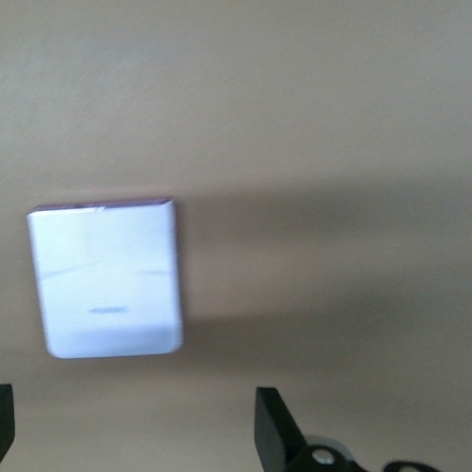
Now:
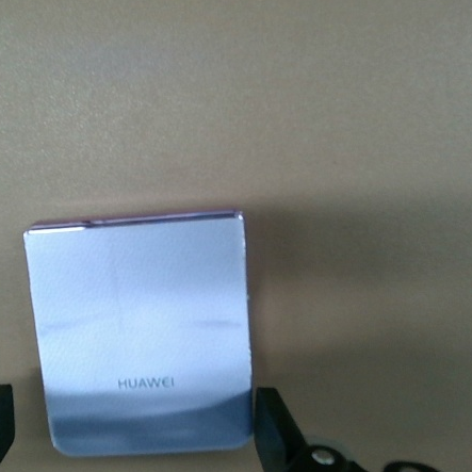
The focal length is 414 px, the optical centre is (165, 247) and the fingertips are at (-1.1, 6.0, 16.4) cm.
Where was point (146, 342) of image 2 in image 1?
[108, 284]
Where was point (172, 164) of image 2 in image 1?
[130, 165]
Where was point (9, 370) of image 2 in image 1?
[18, 303]
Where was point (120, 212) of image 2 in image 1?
[95, 198]
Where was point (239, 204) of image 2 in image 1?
[173, 193]
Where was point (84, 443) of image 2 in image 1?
[70, 349]
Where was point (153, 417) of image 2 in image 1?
[114, 332]
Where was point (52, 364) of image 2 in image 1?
[48, 298]
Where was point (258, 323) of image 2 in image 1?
[186, 272]
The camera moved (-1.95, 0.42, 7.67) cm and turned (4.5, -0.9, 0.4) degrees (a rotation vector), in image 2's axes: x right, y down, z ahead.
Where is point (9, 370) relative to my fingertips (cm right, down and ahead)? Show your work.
In image 1: (18, 303)
Lens distortion: small
With the camera's turn undone = (18, 303) rotated by (-4.5, 0.9, -0.4) degrees = (24, 337)
Parallax in y = 337 − 370 = -33 px
Pixels from centre = 337 − 247 = 90 px
Depth = (focal length × move down − pixels from centre × move ahead) ÷ parallax = (414 × 0.42 − 90 × 7.67) ÷ (-33) = (173.88 − 690.3) ÷ (-33) = -516.42 ÷ (-33) = 15.6 cm
Right of the camera = (x − centre x) × depth ÷ focal length = (9 − 165) × 15.6 ÷ 414 = -5.9 cm
Down from the camera = (y − centre y) × depth ÷ focal length = (370 − 247) × 15.6 ÷ 414 = 4.6 cm
From the fingertips = (right, down, depth) − fingertips = (-5.9, 4.6, 15.6) − (-1.1, 6.0, 16.4) = (-4.8, -1.4, -0.8) cm
Between the fingers? maybe
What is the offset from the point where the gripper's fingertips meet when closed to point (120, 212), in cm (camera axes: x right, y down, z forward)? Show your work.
In image 1: (95, 198)
Lens distortion: small
With the camera's turn undone = (95, 198) rotated by (-4.5, 0.9, -0.4) degrees = (102, 231)
Parallax in y = 231 − 212 = 19 px
Pixels from centre = 231 − 247 = -16 px
Depth = (focal length × move down − pixels from centre × move ahead) ÷ parallax = (414 × 0.42 − (-16) × 7.67) ÷ 19 = (173.88 − (-122.72)) ÷ 19 = 296.6 ÷ 19 = 15.6 cm
Right of the camera = (x − centre x) × depth ÷ focal length = (120 − 165) × 15.6 ÷ 414 = -1.7 cm
Down from the camera = (y − centre y) × depth ÷ focal length = (212 − 247) × 15.6 ÷ 414 = -1.3 cm
From the fingertips = (right, down, depth) − fingertips = (-1.7, -1.3, 15.6) − (-1.1, 6.0, 16.4) = (-0.6, -7.3, -0.8) cm
Between the fingers? no
